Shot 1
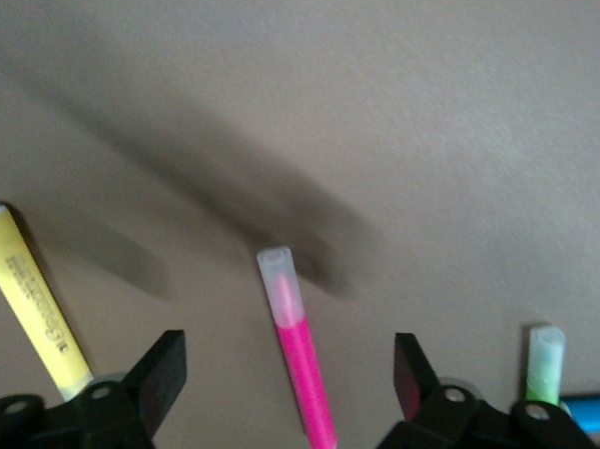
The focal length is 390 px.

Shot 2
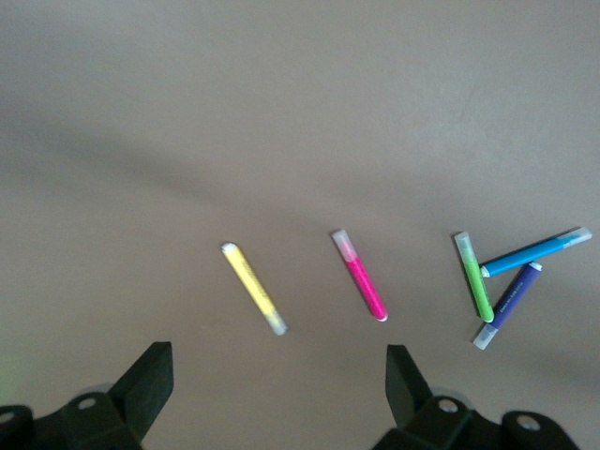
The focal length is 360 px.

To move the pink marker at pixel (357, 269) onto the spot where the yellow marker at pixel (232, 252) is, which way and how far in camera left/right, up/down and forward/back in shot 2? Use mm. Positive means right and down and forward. [-142, -21, -21]
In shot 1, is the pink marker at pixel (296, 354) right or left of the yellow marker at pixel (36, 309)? right
